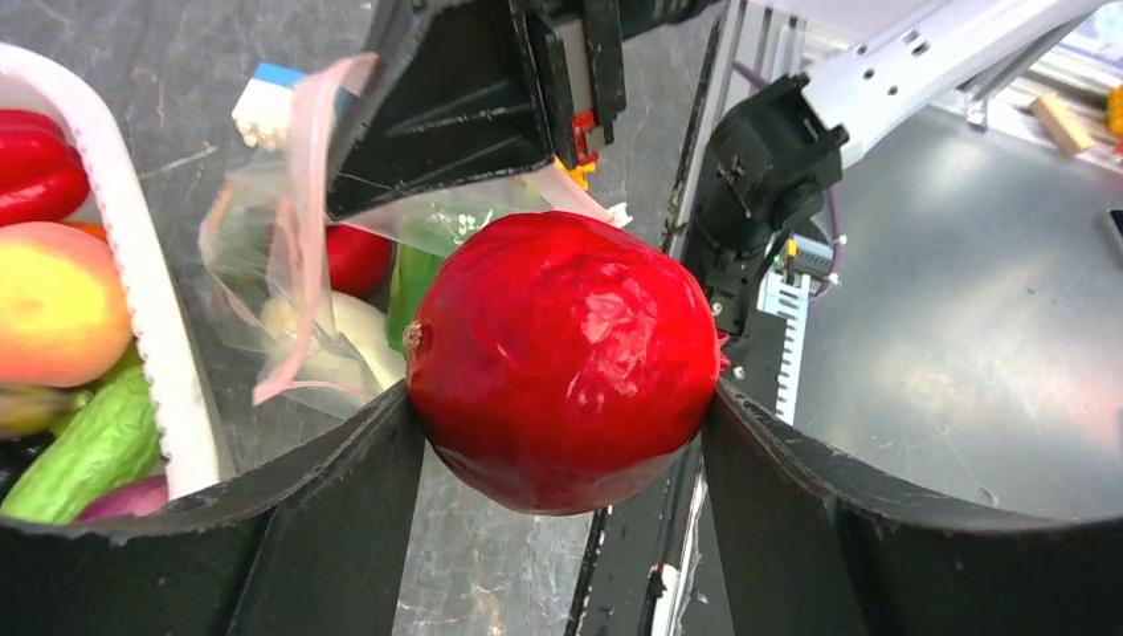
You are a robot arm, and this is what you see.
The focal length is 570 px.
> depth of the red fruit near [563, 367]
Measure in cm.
About 10.9 cm
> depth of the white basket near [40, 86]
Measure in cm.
About 28.9 cm
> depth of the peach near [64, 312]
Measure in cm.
About 25.0 cm
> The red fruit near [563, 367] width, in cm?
About 6.6 cm
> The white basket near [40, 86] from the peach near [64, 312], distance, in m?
About 0.129 m
